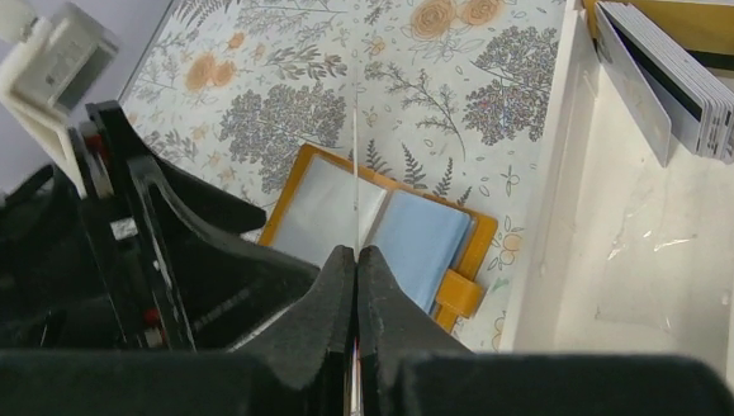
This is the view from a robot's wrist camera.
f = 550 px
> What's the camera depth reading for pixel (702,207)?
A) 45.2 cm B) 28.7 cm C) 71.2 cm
B
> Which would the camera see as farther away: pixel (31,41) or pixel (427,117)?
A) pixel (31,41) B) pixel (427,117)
B
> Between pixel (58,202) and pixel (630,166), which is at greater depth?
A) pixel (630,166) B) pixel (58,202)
A
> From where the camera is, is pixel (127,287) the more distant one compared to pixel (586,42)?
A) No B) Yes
A
